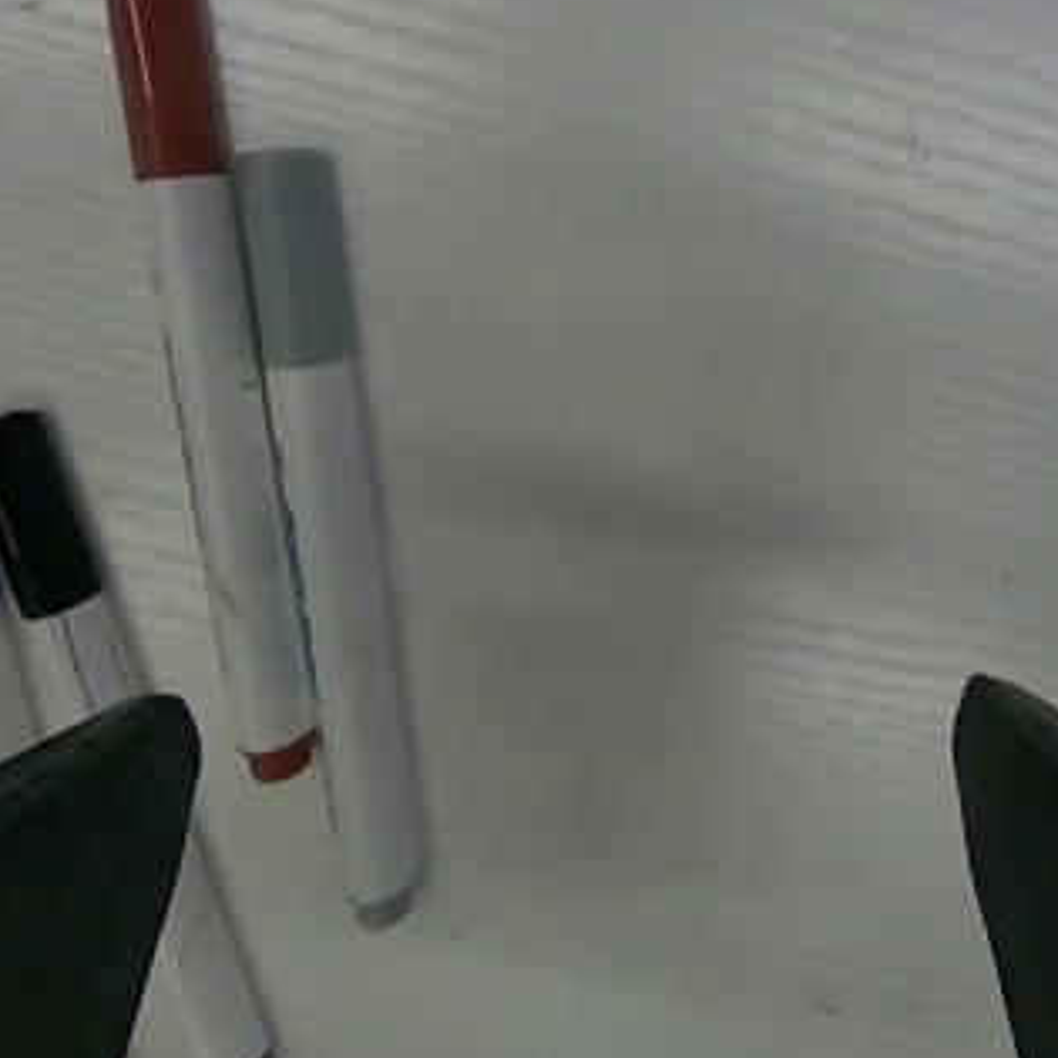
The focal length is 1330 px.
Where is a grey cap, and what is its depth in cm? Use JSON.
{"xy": [287, 186], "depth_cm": 19.1}
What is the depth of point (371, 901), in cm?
22.1
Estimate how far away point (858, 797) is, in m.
0.223
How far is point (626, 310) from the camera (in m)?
0.199
